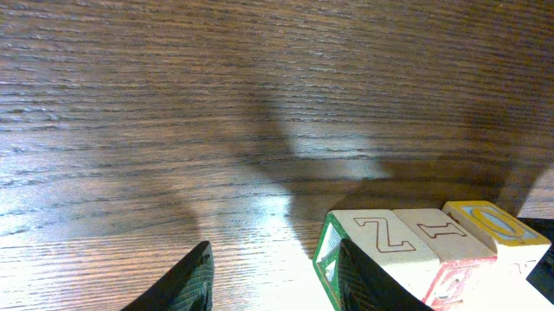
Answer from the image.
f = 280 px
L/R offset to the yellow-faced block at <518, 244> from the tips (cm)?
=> It's 9.7 centimetres right.
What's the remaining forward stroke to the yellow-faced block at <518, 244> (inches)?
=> Something like 0.5 inches.
